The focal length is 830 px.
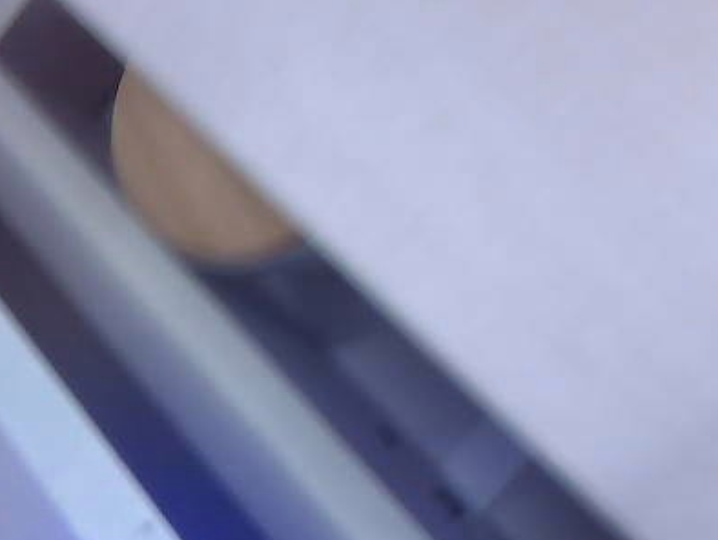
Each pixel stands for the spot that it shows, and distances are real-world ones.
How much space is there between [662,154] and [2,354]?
17.1 cm

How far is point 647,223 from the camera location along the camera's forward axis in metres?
0.13

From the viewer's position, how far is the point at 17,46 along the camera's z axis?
0.33 m

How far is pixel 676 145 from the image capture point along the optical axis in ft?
0.43

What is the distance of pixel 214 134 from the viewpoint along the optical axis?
17.4cm

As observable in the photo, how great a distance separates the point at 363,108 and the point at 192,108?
0.133ft

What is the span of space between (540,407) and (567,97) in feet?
0.17

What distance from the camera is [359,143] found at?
15.8 cm

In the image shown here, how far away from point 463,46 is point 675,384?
0.232ft

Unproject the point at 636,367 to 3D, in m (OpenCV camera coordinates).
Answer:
(0.043, 0.015, 0.126)

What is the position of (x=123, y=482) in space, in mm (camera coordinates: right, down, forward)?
(-55, 50, 195)

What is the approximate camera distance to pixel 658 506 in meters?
0.12

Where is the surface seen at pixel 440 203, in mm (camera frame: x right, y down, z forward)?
(14, -12, 147)

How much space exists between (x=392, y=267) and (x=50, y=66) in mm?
245

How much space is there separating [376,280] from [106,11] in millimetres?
97

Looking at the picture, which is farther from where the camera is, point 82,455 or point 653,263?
point 82,455

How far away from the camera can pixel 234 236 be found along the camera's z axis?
26.6cm

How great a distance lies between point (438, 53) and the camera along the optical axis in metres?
0.15

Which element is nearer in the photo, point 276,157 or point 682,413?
point 682,413

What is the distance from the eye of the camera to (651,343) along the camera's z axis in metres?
0.13
